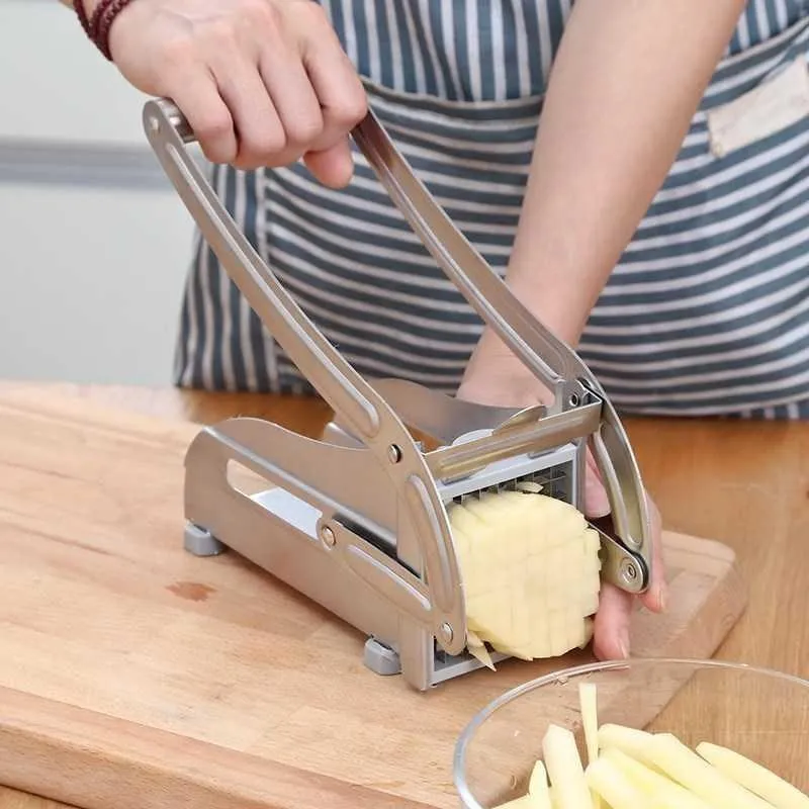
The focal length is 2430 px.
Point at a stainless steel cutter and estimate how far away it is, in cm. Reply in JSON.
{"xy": [374, 452], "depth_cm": 92.9}
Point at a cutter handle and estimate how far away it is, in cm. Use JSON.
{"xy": [322, 370], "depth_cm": 93.7}
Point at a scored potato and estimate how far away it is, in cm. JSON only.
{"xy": [526, 574], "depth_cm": 93.2}
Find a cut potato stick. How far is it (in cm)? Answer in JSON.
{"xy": [590, 719], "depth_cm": 85.3}
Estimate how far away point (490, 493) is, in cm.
94.2
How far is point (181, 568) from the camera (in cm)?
105.2
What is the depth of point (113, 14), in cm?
107.4
